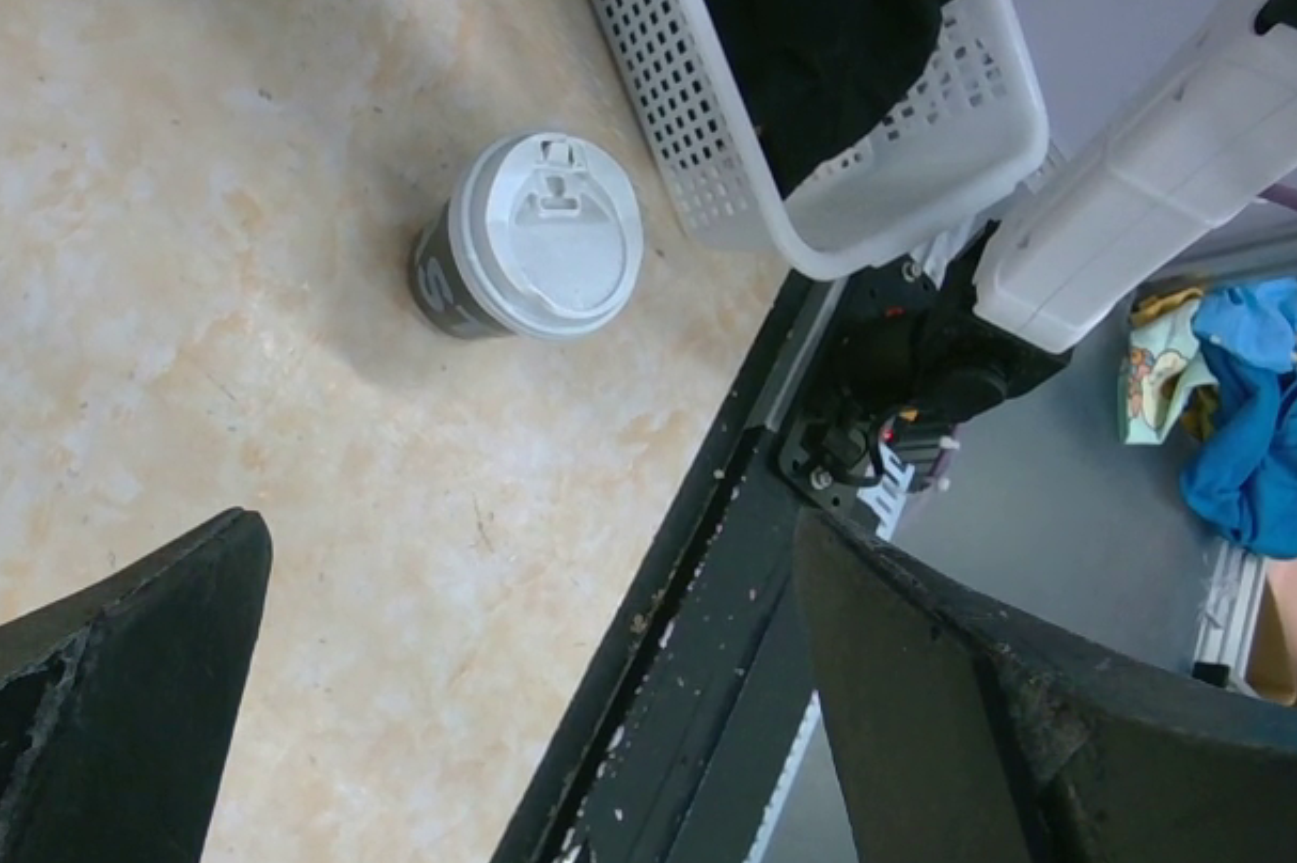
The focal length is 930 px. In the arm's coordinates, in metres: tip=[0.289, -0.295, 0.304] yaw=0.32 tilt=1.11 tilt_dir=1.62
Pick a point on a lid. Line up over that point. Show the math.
Lid: at (554, 236)
Spot straight below the gripper: (214, 560)
Error right in the picture ≈ 0.110 m
Error up in the picture ≈ 0.132 m
Picture right, in the arm's axes = (cos(yaw), sin(yaw)) = (cos(0.32), sin(0.32)) = (0.949, 0.315)
Picture up, in the arm's axes = (-sin(yaw), cos(yaw)) = (-0.315, 0.949)
Move = error right × picture right + error up × picture up = 0.110 × (0.949, 0.315) + 0.132 × (-0.315, 0.949) = (0.063, 0.160) m
Goal = tip + move = (0.289, -0.295) + (0.063, 0.160) = (0.352, -0.135) m
Length of the move = √(0.063² + 0.160²) = 0.172 m
Already lined up (within 0.02 m)? 0.172 ≥ 0.02, so no
